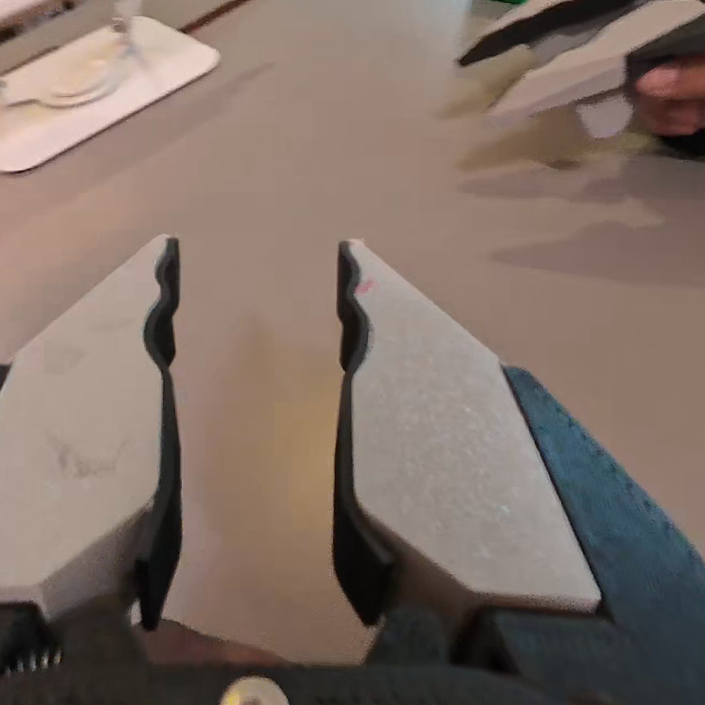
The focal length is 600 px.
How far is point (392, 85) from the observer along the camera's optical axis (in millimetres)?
474

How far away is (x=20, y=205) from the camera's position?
0.415 metres

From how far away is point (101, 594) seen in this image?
0.219ft

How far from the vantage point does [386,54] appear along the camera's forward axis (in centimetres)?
50.2

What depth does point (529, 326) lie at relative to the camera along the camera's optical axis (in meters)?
0.335

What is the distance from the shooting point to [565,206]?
385 millimetres

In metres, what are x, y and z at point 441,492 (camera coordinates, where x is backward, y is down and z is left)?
(-0.078, 0.017, -0.010)

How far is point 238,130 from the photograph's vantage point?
1.482 ft

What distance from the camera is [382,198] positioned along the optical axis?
0.398 metres

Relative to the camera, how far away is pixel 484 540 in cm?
7.4
